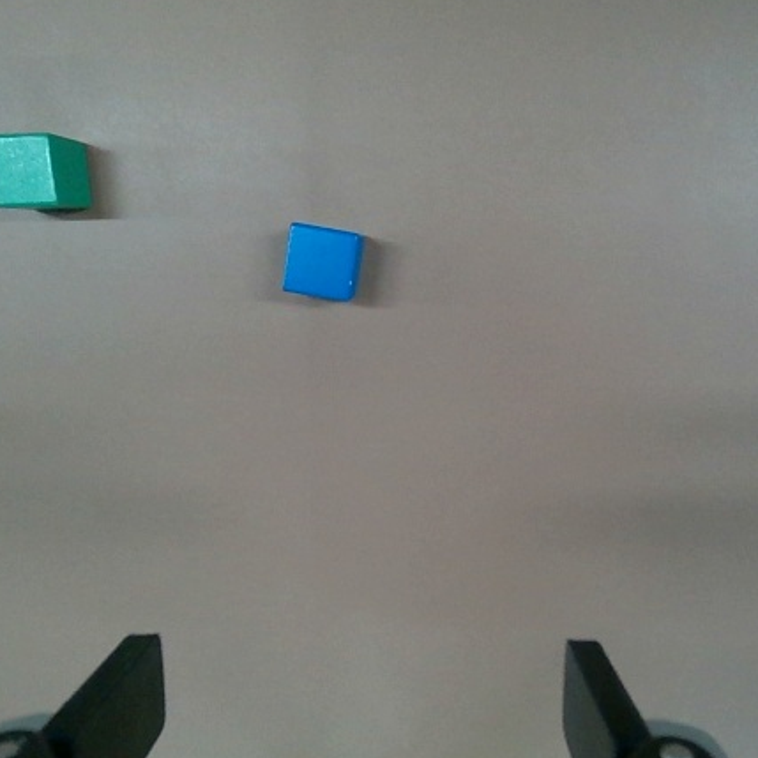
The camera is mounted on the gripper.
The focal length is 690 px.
width check, the blue block near (324, 255) vs 29 mm: is it wider Answer: Yep
